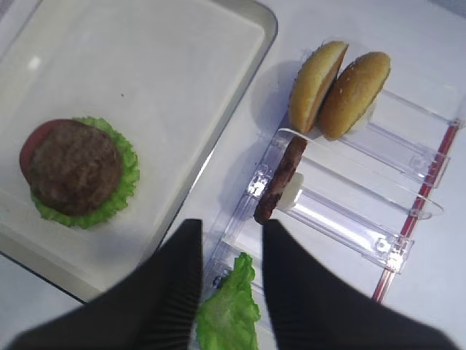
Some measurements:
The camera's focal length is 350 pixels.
the patty at pixel [75, 168] width (real) = 0.085 metres.
the patty at pixel [75, 168] z distance from camera = 0.356 metres.
